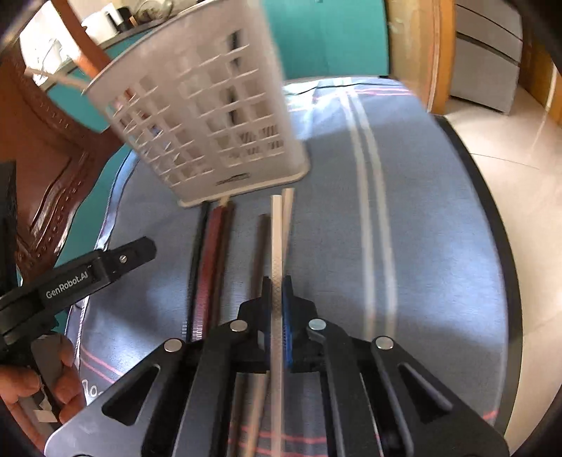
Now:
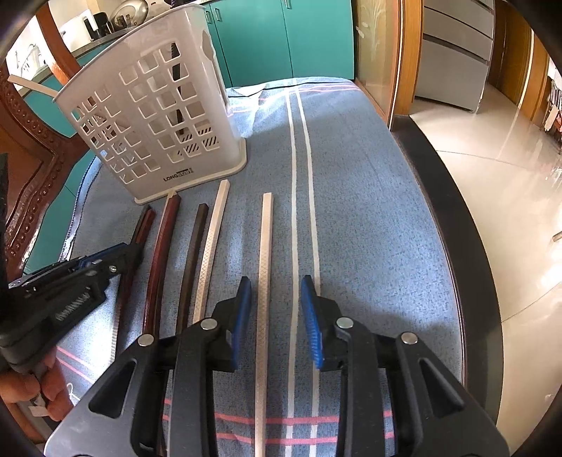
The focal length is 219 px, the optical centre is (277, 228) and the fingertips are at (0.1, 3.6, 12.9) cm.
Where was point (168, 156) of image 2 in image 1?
[223, 159]
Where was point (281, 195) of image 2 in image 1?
[350, 210]
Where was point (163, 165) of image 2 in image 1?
[217, 167]
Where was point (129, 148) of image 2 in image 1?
[178, 147]
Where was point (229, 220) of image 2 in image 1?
[292, 232]
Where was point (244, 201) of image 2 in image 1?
[309, 213]
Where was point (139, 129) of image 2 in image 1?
[191, 128]
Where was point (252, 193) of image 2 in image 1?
[317, 205]
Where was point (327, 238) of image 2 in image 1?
[401, 261]
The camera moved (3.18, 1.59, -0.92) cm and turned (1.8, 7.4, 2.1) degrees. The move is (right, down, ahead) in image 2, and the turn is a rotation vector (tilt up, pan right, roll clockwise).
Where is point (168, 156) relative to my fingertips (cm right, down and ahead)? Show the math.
Same point in image 1: (223, 159)
Lens distortion: too large to triangulate
Estimated depth ≈ 17.5 cm
Right of the camera ≈ -10.0 cm
Down from the camera ≈ -6.6 cm
Offset = (right, down, depth) - fingertips = (-10.0, -6.6, 17.5) - (0.1, 3.6, 12.9) = (-10.1, -10.2, 4.6) cm
Would the fingertips close on that exact spot? no
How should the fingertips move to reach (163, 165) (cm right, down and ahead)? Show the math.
Same point in image 1: (217, 167)
Lens distortion: too large to triangulate
Estimated depth ≈ 18.1 cm
Right of the camera ≈ -10.8 cm
Down from the camera ≈ -6.0 cm
Offset = (right, down, depth) - fingertips = (-10.8, -6.0, 18.1) - (0.1, 3.6, 12.9) = (-10.9, -9.6, 5.2) cm
Would the fingertips close on that exact spot? no
